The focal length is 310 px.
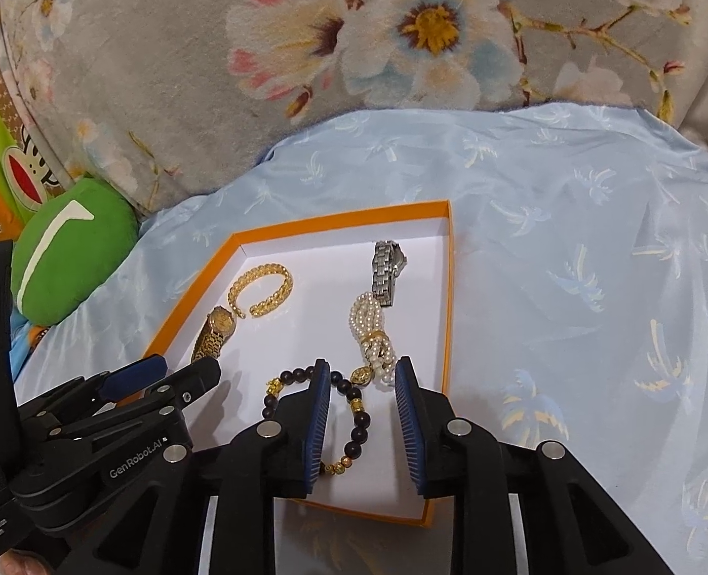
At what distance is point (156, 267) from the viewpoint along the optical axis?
353 mm

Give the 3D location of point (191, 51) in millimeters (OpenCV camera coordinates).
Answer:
(-222, -319, 292)

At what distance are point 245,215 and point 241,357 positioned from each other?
21.7 cm

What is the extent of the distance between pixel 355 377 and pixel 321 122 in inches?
13.79

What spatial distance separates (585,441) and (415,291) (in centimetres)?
13.9

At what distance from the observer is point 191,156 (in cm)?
43.3

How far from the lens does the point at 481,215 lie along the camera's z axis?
0.234 m

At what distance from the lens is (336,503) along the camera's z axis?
11.7 centimetres

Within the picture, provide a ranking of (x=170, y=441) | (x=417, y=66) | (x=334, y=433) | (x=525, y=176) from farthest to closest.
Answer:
1. (x=417, y=66)
2. (x=525, y=176)
3. (x=334, y=433)
4. (x=170, y=441)

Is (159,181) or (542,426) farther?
(159,181)

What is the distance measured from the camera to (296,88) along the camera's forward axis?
0.347 m

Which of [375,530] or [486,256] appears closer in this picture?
[375,530]

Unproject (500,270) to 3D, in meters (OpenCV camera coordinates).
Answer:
(0.097, -0.011, 0.193)

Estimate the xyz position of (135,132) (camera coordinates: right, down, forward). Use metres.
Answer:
(-0.367, -0.260, 0.384)

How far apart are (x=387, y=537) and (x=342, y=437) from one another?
0.185 feet

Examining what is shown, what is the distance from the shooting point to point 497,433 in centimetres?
12.1

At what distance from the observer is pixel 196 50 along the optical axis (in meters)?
0.292

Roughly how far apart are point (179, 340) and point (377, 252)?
17.2 centimetres

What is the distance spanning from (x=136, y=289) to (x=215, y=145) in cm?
24.7

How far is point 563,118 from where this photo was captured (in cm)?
28.3

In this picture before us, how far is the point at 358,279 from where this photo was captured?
0.231 metres

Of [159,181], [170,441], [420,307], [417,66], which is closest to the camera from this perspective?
[170,441]

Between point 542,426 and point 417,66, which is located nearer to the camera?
point 542,426
